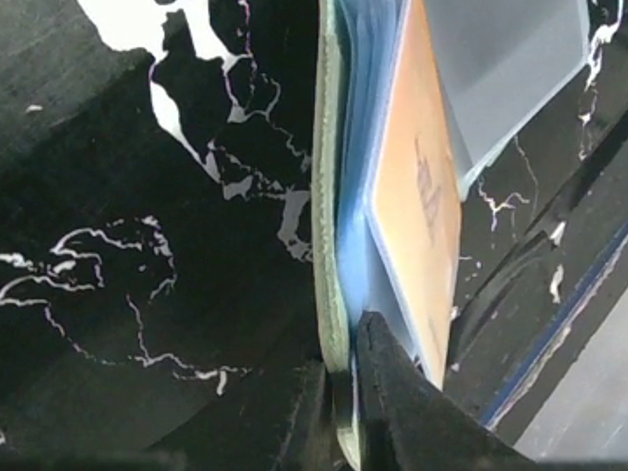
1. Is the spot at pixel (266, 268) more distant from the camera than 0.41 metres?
nope
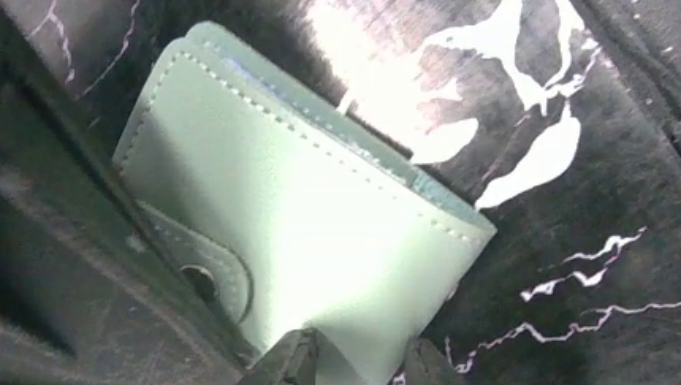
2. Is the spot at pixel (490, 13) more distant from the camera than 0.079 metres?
yep
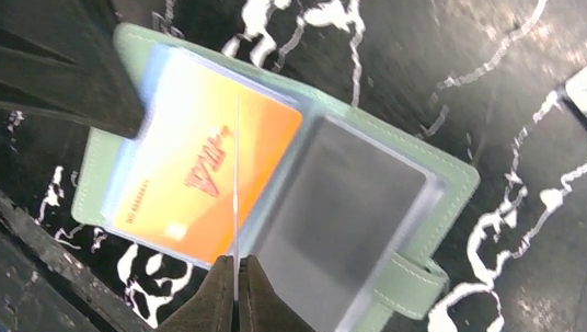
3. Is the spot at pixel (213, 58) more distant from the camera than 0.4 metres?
nope
